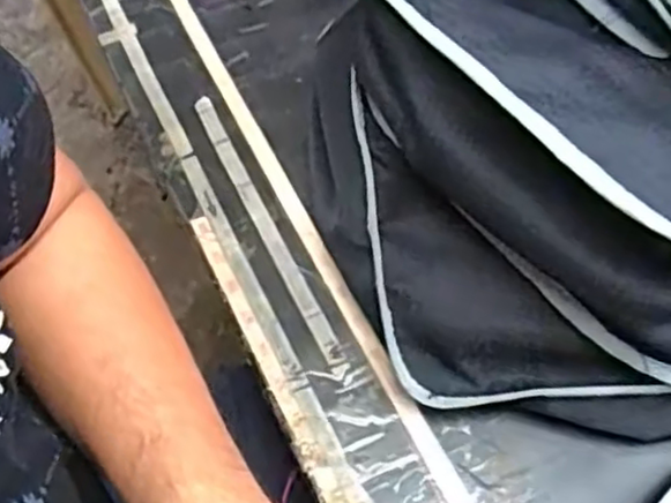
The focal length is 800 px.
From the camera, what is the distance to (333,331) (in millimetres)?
516

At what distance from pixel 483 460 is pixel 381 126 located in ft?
0.696

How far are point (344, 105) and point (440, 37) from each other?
125mm

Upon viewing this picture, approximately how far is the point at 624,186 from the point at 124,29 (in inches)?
17.67

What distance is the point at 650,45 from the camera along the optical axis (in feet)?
1.449

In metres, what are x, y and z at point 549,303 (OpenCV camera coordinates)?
(0.121, 0.030, 0.453)

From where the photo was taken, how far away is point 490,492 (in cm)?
46.4

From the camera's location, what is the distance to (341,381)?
49.8cm

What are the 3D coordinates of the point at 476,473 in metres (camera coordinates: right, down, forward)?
(0.083, 0.131, 0.469)

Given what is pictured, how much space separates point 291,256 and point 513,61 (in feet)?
0.709

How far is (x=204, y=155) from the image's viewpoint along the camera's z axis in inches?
23.12

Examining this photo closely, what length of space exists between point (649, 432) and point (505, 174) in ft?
0.597

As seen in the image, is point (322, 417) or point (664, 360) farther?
point (322, 417)

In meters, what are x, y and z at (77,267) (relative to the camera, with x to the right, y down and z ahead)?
(-0.130, 0.008, 0.399)

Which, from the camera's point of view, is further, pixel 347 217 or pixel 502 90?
pixel 347 217

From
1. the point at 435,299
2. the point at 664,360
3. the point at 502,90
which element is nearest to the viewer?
the point at 502,90

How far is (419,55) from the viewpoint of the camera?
0.408 metres

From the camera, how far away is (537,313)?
1.501ft

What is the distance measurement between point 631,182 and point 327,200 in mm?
228

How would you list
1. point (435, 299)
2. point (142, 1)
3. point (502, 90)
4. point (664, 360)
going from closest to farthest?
point (502, 90)
point (664, 360)
point (435, 299)
point (142, 1)

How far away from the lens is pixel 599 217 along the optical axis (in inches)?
14.36

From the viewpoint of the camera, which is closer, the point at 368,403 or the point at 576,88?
the point at 576,88

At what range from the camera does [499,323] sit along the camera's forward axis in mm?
461
